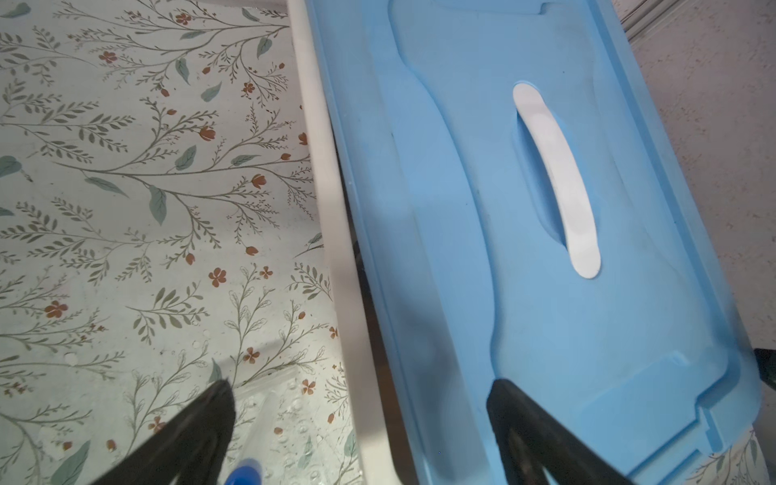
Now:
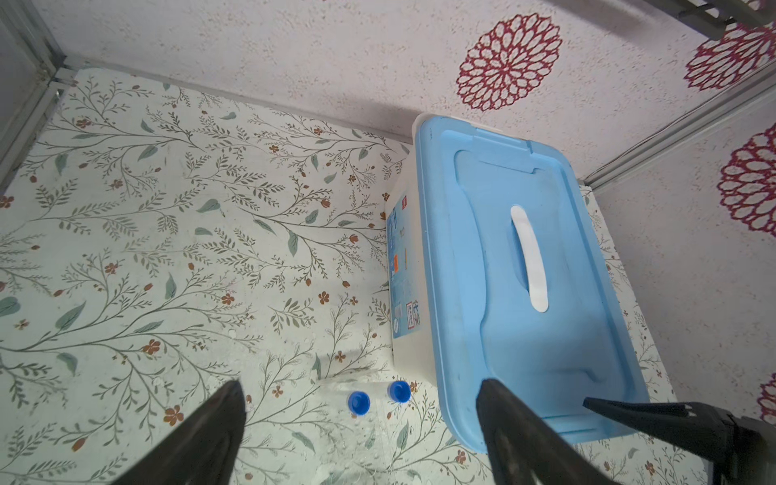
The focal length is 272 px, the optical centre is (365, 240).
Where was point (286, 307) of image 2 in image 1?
[158, 302]
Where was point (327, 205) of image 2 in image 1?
[211, 136]
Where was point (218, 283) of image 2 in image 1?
[35, 289]
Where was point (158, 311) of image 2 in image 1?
out of view
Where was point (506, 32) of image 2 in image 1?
out of view
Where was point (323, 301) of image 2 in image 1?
[216, 282]
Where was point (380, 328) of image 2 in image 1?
[311, 304]
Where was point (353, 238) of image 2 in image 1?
[258, 180]
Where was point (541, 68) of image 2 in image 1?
out of view
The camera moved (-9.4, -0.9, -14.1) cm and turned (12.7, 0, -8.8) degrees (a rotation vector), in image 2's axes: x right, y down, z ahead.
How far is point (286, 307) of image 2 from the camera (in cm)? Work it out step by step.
Match in image 1: (158, 302)
Lens distortion: small
With the camera's turn undone = (158, 302) rotated by (-12.7, 0, 8.8) degrees = (132, 334)
Disparity in x = 132 - 286 = -154 px
Pixels from centre = 132 - 365 = -233 px
Depth = (focal length * move right - pixels from centre * move ahead) / disparity = (272 * (-9.4) - (-233) * (-14.1)) / (-154) = (-2556.8 - 3285.3) / (-154) = -5842.1 / (-154) = 37.9 cm
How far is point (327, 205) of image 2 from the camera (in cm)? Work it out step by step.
Match in image 1: (211, 136)
Lens distortion: small
With the camera's turn undone = (211, 136) rotated by (-12.7, 0, 8.8) degrees = (233, 180)
Disparity in x = 233 - 327 = -94 px
Pixels from centre = 233 - 365 = -132 px
Depth = (focal length * move right - pixels from centre * move ahead) / disparity = (272 * (-9.4) - (-132) * (-14.1)) / (-94) = (-2556.8 - 1861.2) / (-94) = -4418 / (-94) = 47.0 cm
